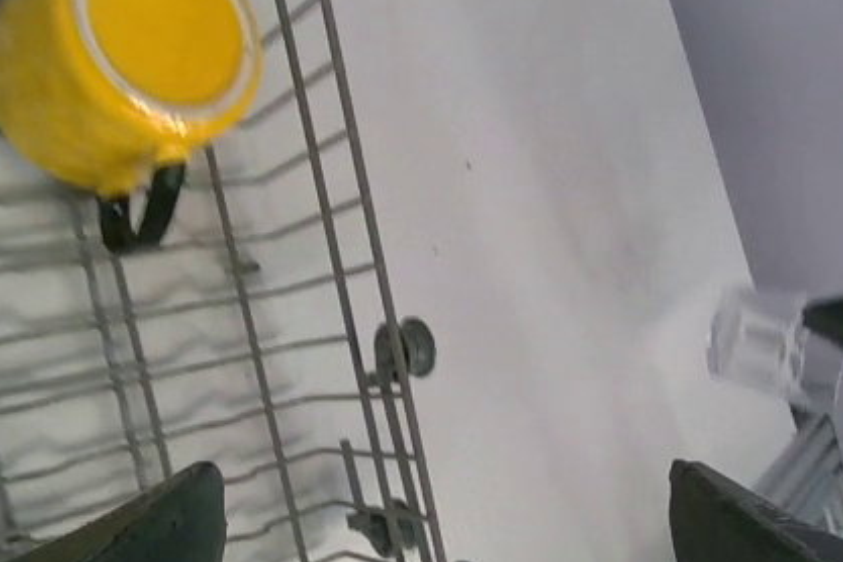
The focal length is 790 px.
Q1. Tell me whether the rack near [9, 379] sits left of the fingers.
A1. yes

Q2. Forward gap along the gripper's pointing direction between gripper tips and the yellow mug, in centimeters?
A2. roughly 18.5 cm

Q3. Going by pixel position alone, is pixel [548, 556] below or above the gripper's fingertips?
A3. below

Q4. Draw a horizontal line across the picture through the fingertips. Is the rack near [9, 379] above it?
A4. yes

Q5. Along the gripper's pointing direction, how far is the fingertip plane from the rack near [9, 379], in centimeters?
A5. roughly 13.5 cm

